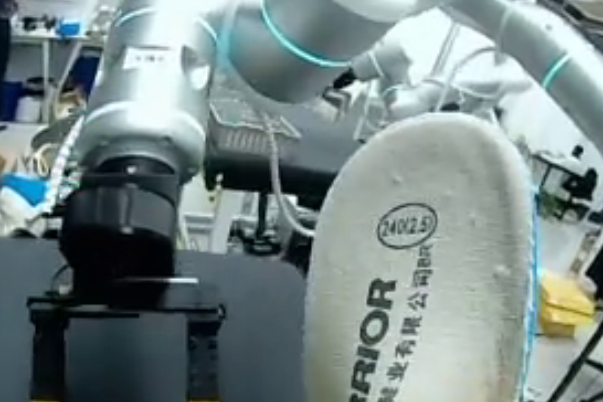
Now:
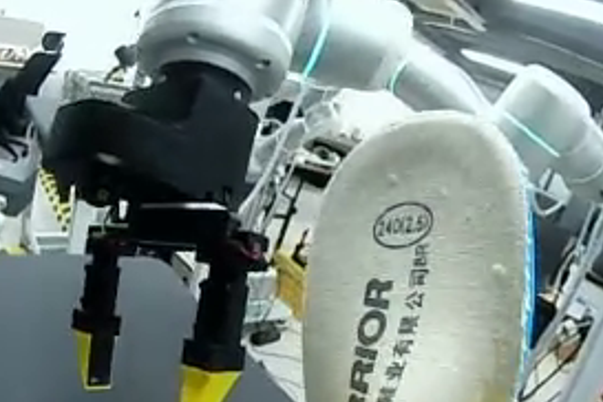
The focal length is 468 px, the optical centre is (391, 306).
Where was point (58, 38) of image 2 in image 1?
hidden
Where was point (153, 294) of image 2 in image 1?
[273, 303]
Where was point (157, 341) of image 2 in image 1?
[266, 354]
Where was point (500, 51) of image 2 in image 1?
out of view
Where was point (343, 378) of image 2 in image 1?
moved
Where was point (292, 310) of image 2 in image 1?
hidden
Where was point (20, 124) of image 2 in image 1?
hidden
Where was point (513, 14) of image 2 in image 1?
out of view
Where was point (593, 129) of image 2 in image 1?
out of view
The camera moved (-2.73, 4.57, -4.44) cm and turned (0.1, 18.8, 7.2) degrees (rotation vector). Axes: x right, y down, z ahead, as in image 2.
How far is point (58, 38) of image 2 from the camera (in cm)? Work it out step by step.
In image 1: hidden, so can't triangulate
Estimated depth ≈ 244.1 cm
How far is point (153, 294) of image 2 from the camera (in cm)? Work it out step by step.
In image 1: (273, 303)
Lens distortion: too large to triangulate
Estimated depth ≈ 59.9 cm
